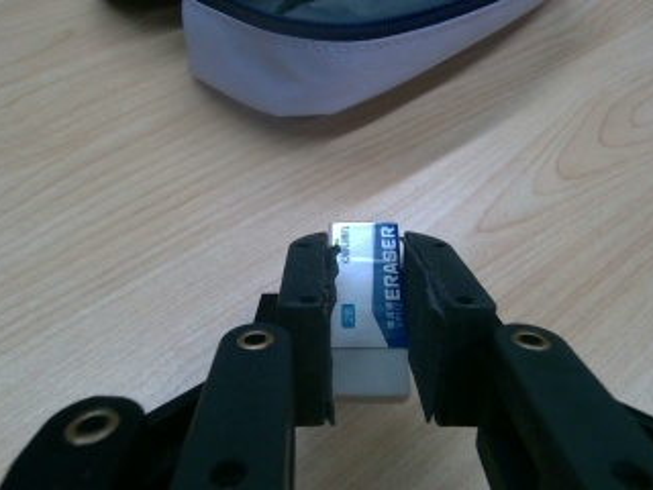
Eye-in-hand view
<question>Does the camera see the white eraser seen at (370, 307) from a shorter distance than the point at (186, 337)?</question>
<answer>Yes</answer>
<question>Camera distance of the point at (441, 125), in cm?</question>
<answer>About 19.2 centimetres</answer>
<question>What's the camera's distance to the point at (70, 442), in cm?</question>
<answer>About 5.5 centimetres</answer>
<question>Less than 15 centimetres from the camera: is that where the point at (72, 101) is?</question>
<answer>No</answer>
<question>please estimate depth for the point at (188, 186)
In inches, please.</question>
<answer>About 6.7 inches</answer>
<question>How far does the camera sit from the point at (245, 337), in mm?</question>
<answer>About 72 millimetres</answer>
